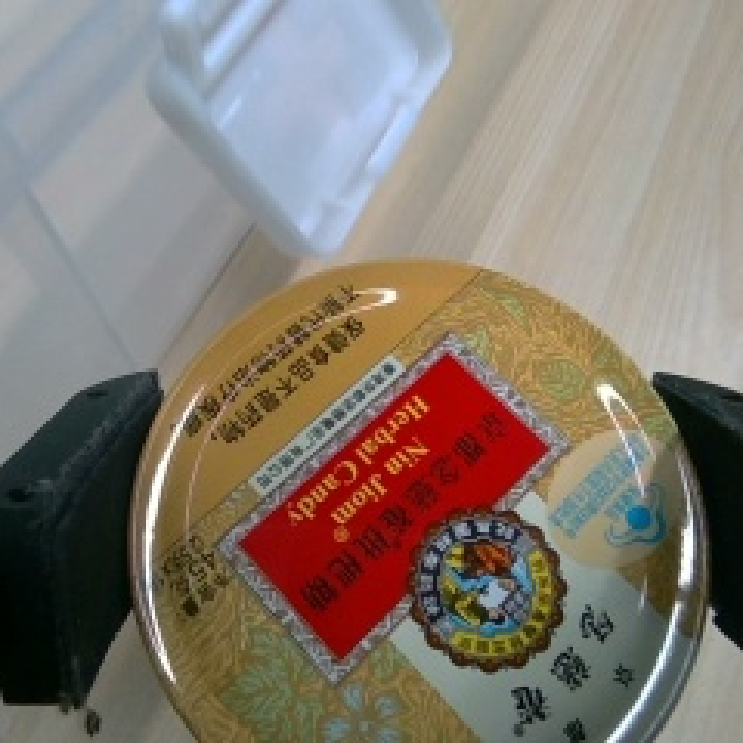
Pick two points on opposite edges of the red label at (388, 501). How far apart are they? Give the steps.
Real size ≈ 3.3 cm
Opposite edges: (289, 602), (494, 396)
Apparent size = sqrt((494 - 289)^2 + (602 - 396)^2) = 291 px
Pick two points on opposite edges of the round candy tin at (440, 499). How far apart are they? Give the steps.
Real size ≈ 6.5 cm
Opposite edges: (137, 499), (698, 499)
Apparent size = 698 - 137 = 561 px
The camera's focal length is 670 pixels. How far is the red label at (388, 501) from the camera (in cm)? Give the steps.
Depth = focal length * real size / apparent size = 670 * 3.3 / 291 = 7.6 cm
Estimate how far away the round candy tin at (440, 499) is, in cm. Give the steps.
Depth = focal length * real size / apparent size = 670 * 6.5 / 561 = 7.8 cm
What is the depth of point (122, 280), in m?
0.194
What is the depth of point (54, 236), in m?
0.199
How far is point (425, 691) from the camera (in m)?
0.071
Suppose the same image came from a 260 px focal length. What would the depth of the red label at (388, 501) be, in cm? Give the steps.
Depth = focal length * real size / apparent size = 260 * 3.3 / 291 = 2.9 cm
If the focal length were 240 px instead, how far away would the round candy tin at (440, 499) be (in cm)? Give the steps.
Depth = focal length * real size / apparent size = 240 * 6.5 / 561 = 2.8 cm
